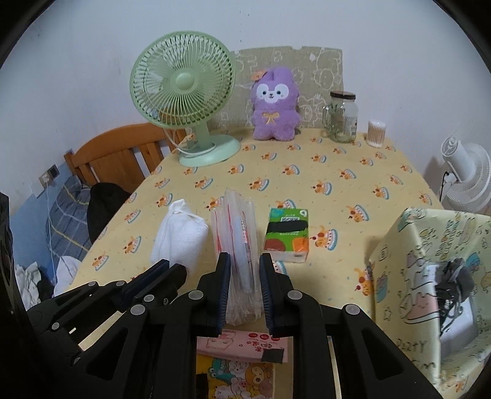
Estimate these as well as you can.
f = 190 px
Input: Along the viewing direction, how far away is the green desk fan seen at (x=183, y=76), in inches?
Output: 10.5
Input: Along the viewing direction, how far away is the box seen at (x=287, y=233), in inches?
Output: 8.8
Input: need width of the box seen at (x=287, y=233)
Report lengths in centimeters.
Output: 5.2
